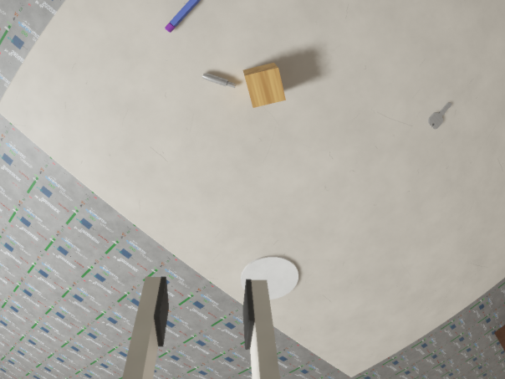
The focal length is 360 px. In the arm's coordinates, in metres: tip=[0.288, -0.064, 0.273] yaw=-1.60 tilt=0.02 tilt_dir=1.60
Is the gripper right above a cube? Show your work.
Cube: at (264, 84)
Spot straight below the gripper: (219, 110)
Offset right in the image: about 0.049 m
Offset up in the image: about 0.042 m
Image right, in the arm's axes = (cos(yaw), sin(yaw)) = (cos(-1.60), sin(-1.60)) = (-0.029, -1.000)
Image up, in the arm's axes = (-sin(yaw), cos(yaw)) = (1.000, -0.029)
Move = offset right * image right + offset up * image up = 0.049 * (-0.029, -1.000) + 0.042 * (1.000, -0.029) = (0.041, -0.050) m
Goal = tip + move = (0.288, -0.064) + (0.041, -0.050) = (0.329, -0.114) m
Length of the move = sqrt(0.041^2 + (-0.050)^2) = 0.065 m
Lined up (within 0.02 m)? 0.065 >= 0.02, so no
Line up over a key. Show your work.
Key: at (438, 116)
Spot straight below the gripper: (219, 110)
Offset right in the image: about 0.293 m
Offset up in the image: about 0.020 m
Image right, in the arm's axes = (cos(yaw), sin(yaw)) = (cos(-1.60), sin(-1.60)) = (-0.029, -1.000)
Image up, in the arm's axes = (-sin(yaw), cos(yaw)) = (1.000, -0.029)
Move = offset right * image right + offset up * image up = 0.293 * (-0.029, -1.000) + 0.020 * (1.000, -0.029) = (0.012, -0.294) m
Goal = tip + move = (0.288, -0.064) + (0.012, -0.294) = (0.300, -0.358) m
Length of the move = sqrt(0.012^2 + (-0.294)^2) = 0.294 m
Lined up before the move (within 0.02 m)? 0.294 >= 0.02, so no
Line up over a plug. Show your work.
Plug: at (218, 80)
Spot straight below the gripper: (219, 110)
Offset right in the image: about -0.001 m
Offset up in the image: about 0.039 m
Image right, in the arm's axes = (cos(yaw), sin(yaw)) = (cos(-1.60), sin(-1.60)) = (-0.029, -1.000)
Image up, in the arm's axes = (-sin(yaw), cos(yaw)) = (1.000, -0.029)
Move = offset right * image right + offset up * image up = -0.001 * (-0.029, -1.000) + 0.039 * (1.000, -0.029) = (0.039, 0.000) m
Goal = tip + move = (0.288, -0.064) + (0.039, 0.000) = (0.327, -0.064) m
Length of the move = sqrt(0.039^2 + 0.000^2) = 0.039 m
Lined up before the move (within 0.02 m)? 0.039 >= 0.02, so no
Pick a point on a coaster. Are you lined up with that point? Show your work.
Coaster: at (274, 273)
Spot straight below the gripper: (219, 110)
Offset right in the image: about 0.093 m
Offset up in the image: about -0.248 m
Image right, in the arm's axes = (cos(yaw), sin(yaw)) = (cos(-1.60), sin(-1.60)) = (-0.029, -1.000)
Image up, in the arm's axes = (-sin(yaw), cos(yaw)) = (1.000, -0.029)
Move = offset right * image right + offset up * image up = 0.093 * (-0.029, -1.000) + (-0.248) * (1.000, -0.029) = (-0.251, -0.086) m
Goal = tip + move = (0.288, -0.064) + (-0.251, -0.086) = (0.037, -0.150) m
Length of the move = sqrt((-0.251)^2 + (-0.086)^2) = 0.265 m
Lined up (within 0.02 m)? 0.265 >= 0.02, so no
